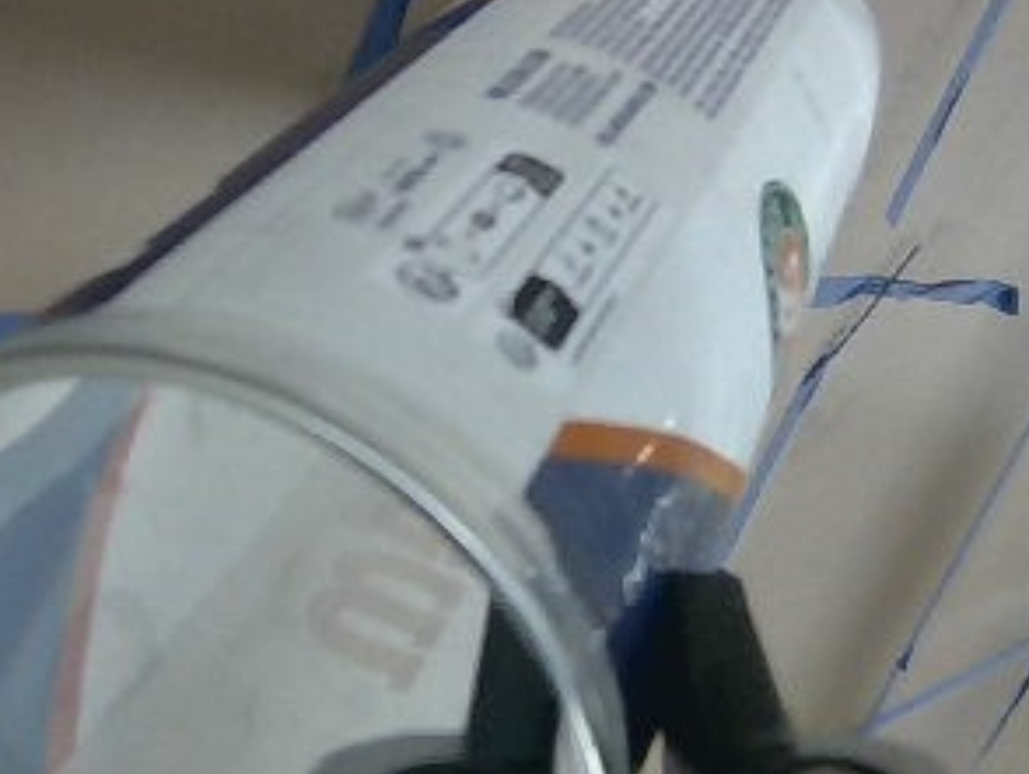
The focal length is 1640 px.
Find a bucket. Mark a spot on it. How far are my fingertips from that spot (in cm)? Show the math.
Where the fingertips would meet: pixel (611, 660), depth ≈ 15.9 cm
Bucket: pixel (313, 513), depth ≈ 20.0 cm
Forward = object depth − fingertip depth = 20.0 − 15.9 = 4.1 cm
Right of the fingertips ≈ -3.3 cm
Down from the fingertips ≈ -0.8 cm
Total distance = √(forward² + right² + down²) = √(4.1² + (-3.3)² + (-0.8)²) = 5.3 cm
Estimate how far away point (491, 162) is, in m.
0.171
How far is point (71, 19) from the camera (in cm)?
24.2
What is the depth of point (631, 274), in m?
0.169
